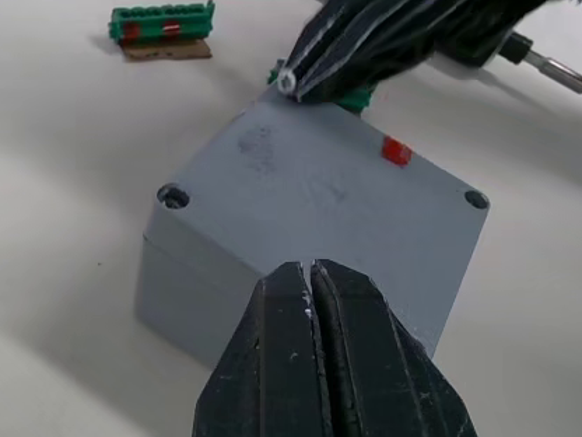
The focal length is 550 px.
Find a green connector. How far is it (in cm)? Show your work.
Position in the image: (160, 23)
Opposite edges: (109, 27), (212, 19)
Size in the image = √((212 − 109)² + (27 − 19)²) = 103 px
Actual size ≈ 4.8 cm
Distance = focal length × actual size ÷ size in the image = 550 × 4.8 ÷ 103 = 25.6 cm
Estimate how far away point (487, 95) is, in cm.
31.6
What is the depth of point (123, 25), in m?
0.241
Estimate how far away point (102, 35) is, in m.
0.258
